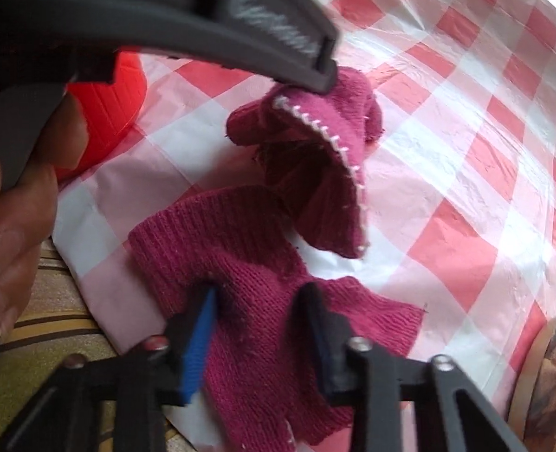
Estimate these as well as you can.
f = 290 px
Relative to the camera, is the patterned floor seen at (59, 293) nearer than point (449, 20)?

Yes

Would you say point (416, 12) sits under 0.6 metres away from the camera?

Yes

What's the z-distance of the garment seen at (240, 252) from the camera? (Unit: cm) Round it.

13 centimetres

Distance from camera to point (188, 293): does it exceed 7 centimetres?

Yes

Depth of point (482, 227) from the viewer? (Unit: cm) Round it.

16 centimetres

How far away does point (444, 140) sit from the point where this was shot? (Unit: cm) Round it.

20 centimetres

